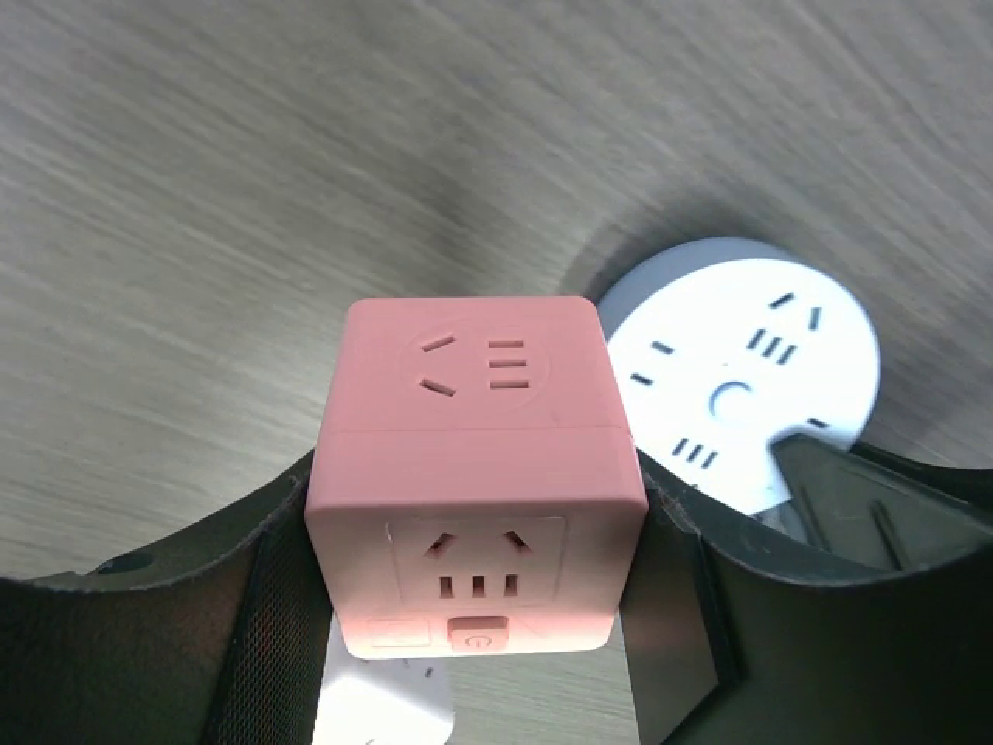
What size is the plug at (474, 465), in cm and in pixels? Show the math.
Real size ~ 7.4 cm
Edge pixels: (472, 298), (478, 654)
Size in pixels = sqrt((478 - 472)**2 + (654 - 298)**2) = 356 px
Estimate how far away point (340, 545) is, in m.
0.10
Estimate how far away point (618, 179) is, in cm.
20.0
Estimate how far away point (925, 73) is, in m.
0.20
